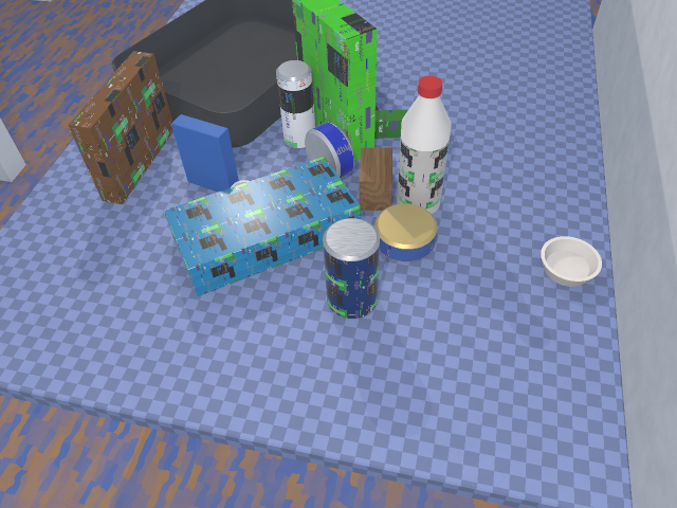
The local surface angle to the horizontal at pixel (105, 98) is 1°.
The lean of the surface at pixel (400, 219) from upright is 90°.
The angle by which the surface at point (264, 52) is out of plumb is 90°.
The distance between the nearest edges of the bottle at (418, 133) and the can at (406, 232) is 0.3 inches.
